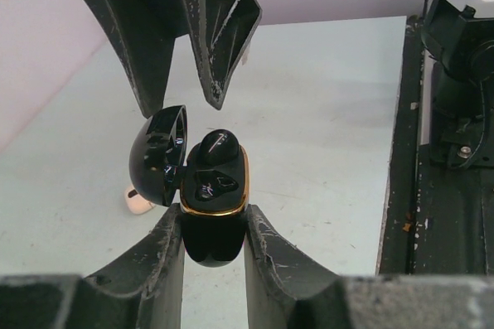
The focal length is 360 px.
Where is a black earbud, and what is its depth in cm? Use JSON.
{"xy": [215, 147], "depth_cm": 12.9}
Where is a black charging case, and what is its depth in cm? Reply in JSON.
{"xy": [212, 240], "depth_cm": 11.6}
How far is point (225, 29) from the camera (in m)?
0.228
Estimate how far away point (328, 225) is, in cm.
40.9
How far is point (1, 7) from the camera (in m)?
0.684
